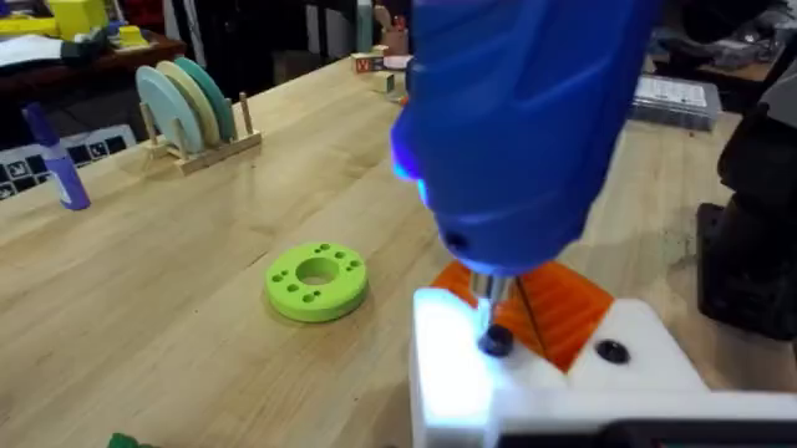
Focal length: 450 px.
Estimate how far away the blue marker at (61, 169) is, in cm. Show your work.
Physical size ≈ 11.6 cm
Edge pixels: (33, 104), (79, 210)
Apparent size = √((79 − 33)² + (210 − 104)²) = 116 px
Distance from the camera = focal length × physical size ÷ apparent size = 450 × 11.6 ÷ 116 = 45.0 cm
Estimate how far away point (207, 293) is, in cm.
40.3
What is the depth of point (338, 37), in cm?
271.6
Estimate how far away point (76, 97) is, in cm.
132.7
